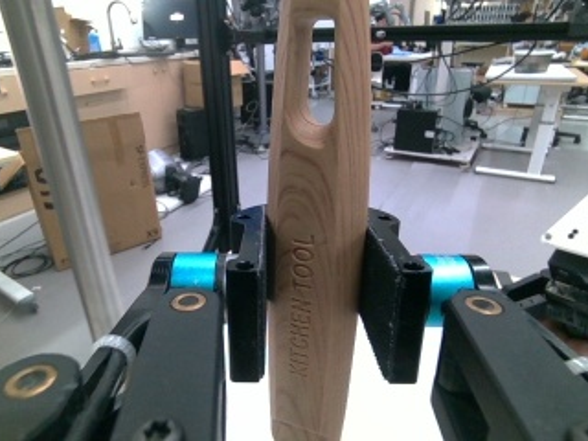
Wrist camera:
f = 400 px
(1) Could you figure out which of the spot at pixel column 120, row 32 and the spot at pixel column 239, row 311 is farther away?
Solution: The spot at pixel column 120, row 32.
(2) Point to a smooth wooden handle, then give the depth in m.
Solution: column 316, row 228, 0.09 meters
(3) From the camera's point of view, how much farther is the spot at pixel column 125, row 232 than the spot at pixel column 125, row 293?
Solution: About 0.30 meters.
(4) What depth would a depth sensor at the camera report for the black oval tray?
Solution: No black oval tray in view, so I can't say.
